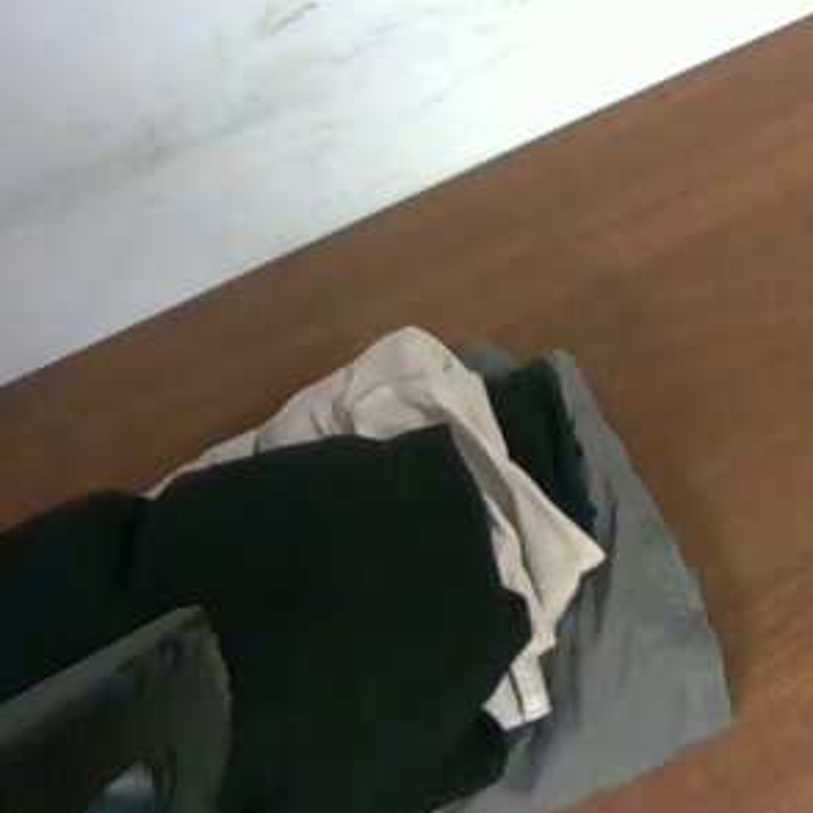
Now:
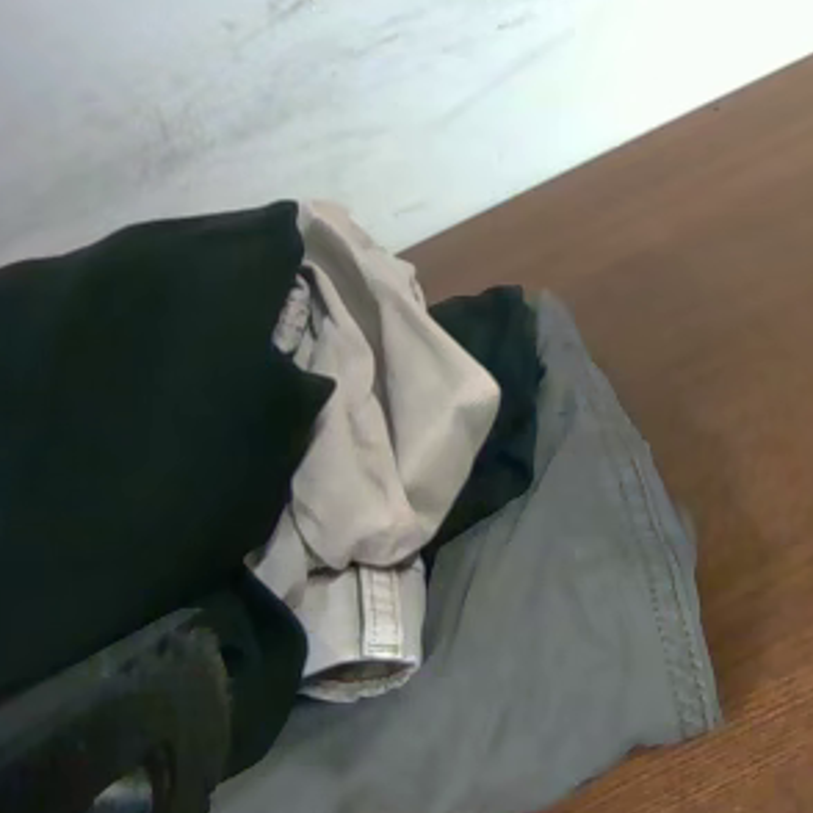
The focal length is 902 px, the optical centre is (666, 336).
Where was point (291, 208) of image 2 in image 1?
[446, 429]
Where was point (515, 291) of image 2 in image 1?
[545, 368]
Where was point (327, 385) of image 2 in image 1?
[519, 601]
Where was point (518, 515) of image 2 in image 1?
[599, 605]
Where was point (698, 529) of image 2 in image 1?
[696, 572]
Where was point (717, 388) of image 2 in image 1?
[698, 444]
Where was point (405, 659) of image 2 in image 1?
[546, 714]
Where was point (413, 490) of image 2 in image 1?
[553, 624]
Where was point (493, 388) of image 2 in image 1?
[598, 553]
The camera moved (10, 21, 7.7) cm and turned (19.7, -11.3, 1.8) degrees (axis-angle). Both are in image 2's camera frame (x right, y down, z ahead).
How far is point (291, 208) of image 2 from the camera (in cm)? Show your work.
Match in image 1: (446, 429)
Lens distortion: small
With the camera's turn undone = (446, 429) rotated by (-19.7, 11.3, -1.8) degrees = (625, 766)
Parallax in y = 766 - 208 = 558 px
Pixels from centre = 766 - 336 = 430 px
Depth = (focal length * move down - pixels from centre * move ahead) / parallax = (902 * 21 - 430 * 7.7) / 558 = (18942 - 3311) / 558 = 15631 / 558 = 28.0 cm
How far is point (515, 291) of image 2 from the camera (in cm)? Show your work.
Match in image 1: (545, 368)
Lens distortion: small
With the camera's turn undone = (545, 368) rotated by (-19.7, 11.3, -1.8) degrees = (729, 696)
Parallax in y = 696 - 291 = 405 px
Pixels from centre = 696 - 336 = 360 px
Depth = (focal length * move down - pixels from centre * move ahead) / parallax = (902 * 21 - 360 * 7.7) / 405 = (18942 - 2772) / 405 = 16170 / 405 = 39.9 cm
